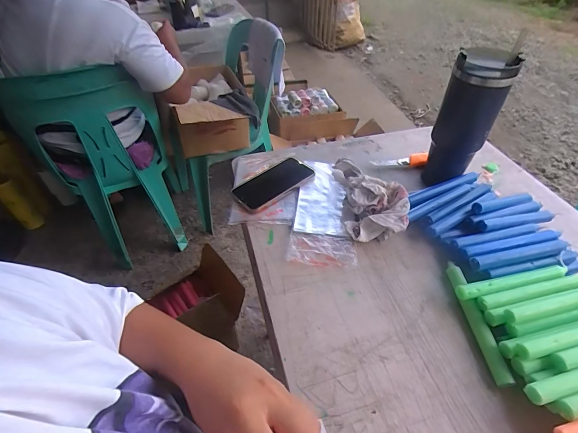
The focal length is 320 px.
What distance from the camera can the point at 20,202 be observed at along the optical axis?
4.833 feet

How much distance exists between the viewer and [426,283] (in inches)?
18.33

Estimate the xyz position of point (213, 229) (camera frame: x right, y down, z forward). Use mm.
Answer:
(-356, 60, 1508)

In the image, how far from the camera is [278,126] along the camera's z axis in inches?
68.32

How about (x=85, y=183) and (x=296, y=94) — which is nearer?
(x=85, y=183)

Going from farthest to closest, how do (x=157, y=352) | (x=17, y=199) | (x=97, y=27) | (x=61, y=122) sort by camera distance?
(x=17, y=199) > (x=61, y=122) > (x=97, y=27) > (x=157, y=352)

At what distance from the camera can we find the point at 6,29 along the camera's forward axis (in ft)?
2.484

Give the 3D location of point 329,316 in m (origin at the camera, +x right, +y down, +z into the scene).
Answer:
(0.054, 0.135, 0.432)

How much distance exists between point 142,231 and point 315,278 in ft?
4.159

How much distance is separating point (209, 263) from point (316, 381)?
2.531ft

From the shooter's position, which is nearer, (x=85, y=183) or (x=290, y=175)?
(x=290, y=175)

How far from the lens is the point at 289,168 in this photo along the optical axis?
64.6 cm

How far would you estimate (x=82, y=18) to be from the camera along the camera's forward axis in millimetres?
744

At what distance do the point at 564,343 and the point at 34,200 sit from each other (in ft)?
6.252

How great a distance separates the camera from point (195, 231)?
1.497m

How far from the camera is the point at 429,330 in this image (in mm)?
420

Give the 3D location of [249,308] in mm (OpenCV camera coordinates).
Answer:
(-151, 353, 1226)

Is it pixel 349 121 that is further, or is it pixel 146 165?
pixel 349 121

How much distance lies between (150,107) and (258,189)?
1.915 ft

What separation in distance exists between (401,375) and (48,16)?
3.321 feet

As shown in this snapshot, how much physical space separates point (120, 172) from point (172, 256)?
0.458 meters

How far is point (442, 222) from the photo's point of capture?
20.38 inches

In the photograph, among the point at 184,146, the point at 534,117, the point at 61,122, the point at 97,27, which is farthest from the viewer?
the point at 534,117
